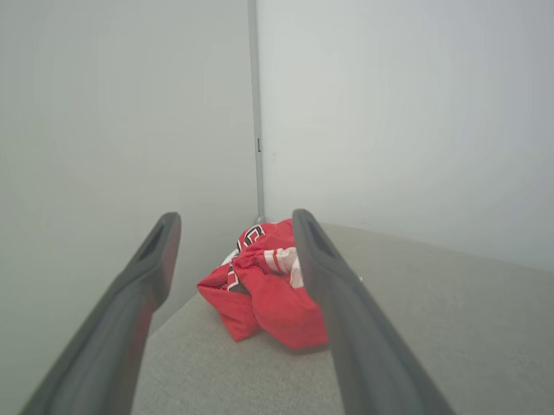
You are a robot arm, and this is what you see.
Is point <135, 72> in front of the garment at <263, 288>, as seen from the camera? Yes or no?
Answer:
no
